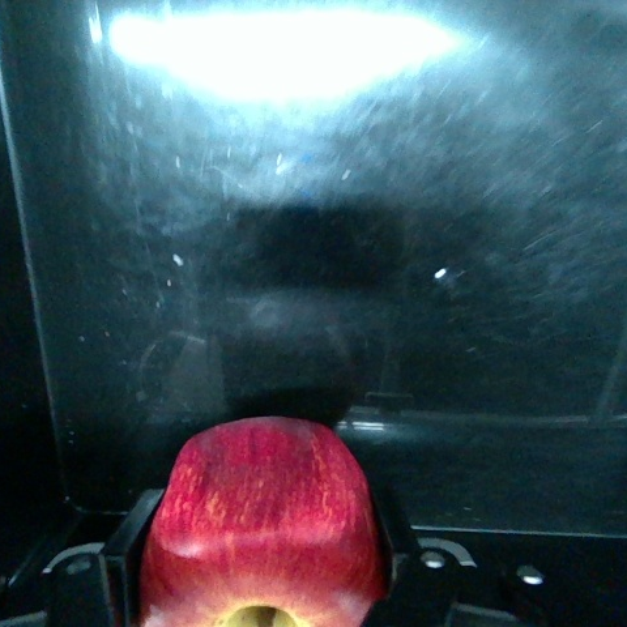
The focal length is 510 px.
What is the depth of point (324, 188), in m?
0.169
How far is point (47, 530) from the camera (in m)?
0.205
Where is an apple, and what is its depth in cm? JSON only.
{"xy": [264, 534], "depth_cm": 11.5}
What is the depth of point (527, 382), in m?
0.190
